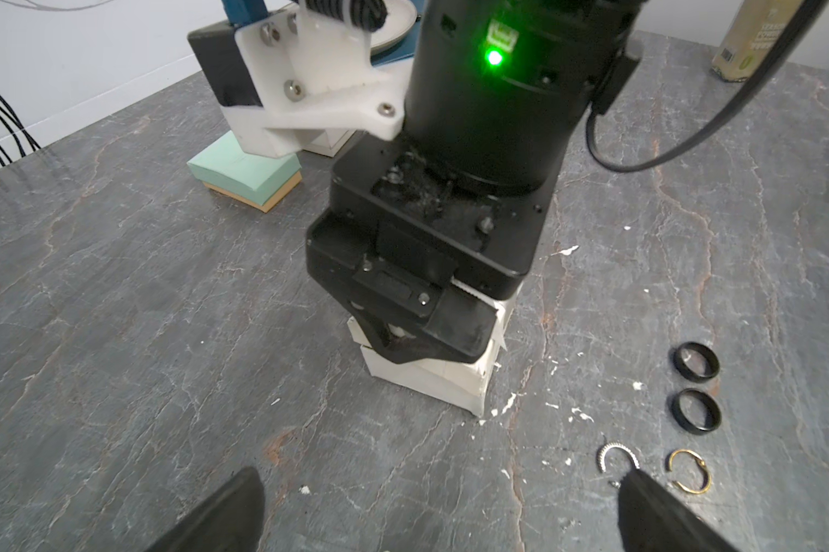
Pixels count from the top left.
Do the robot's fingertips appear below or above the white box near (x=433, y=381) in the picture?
below
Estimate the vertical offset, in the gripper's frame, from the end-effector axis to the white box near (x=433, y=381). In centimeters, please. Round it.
6 down
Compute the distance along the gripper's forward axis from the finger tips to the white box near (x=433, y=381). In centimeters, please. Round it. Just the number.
9
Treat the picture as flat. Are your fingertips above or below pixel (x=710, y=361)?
below
